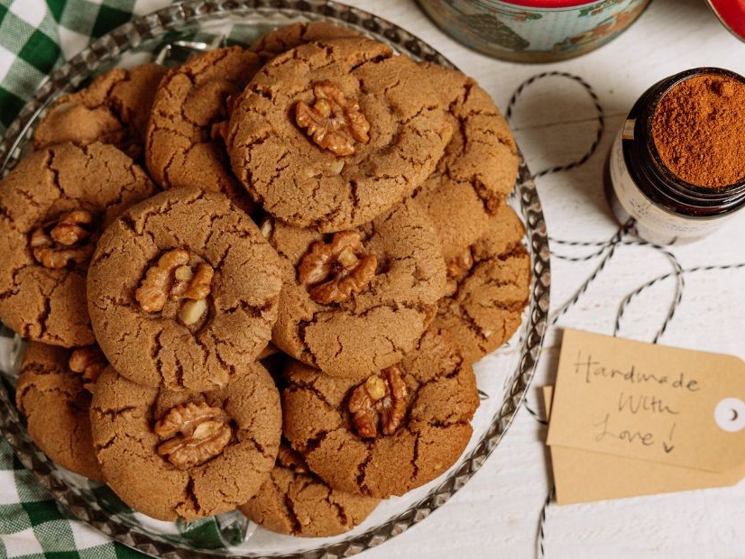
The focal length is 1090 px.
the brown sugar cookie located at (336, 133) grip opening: 79 millimeters.
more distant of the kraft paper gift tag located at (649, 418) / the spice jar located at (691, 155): The kraft paper gift tag.
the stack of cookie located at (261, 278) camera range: 382 millimeters.
